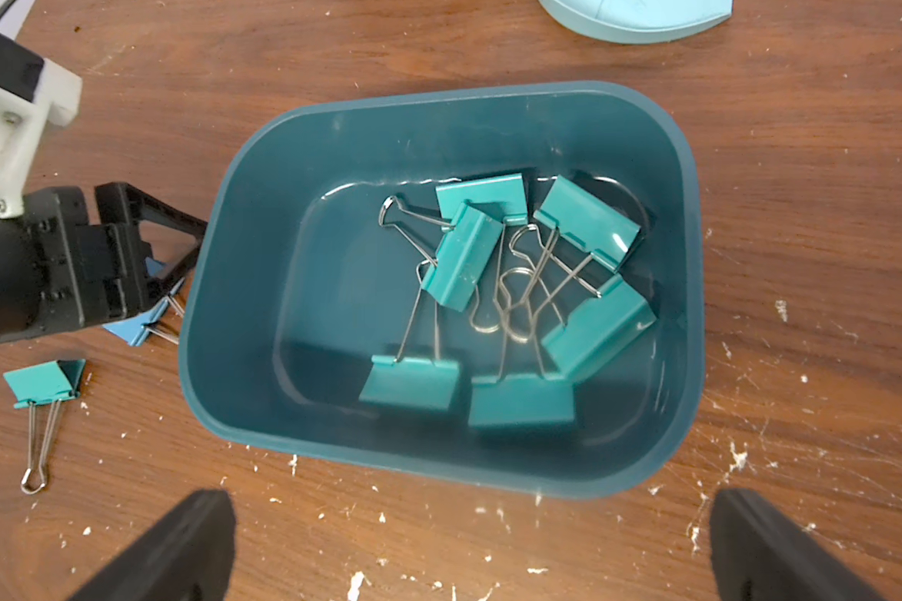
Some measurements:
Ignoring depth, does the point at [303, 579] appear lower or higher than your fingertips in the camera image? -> lower
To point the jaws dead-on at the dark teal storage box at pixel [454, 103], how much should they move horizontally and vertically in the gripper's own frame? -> 0.005 m to the right; 0.022 m up
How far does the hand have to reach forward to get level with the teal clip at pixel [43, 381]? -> approx. 0.214 m
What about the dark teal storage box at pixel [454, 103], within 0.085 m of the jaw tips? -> no
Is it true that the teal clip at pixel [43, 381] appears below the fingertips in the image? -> no
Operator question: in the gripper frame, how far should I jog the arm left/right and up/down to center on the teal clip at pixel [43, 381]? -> 0.282 m to the left; 0.166 m down
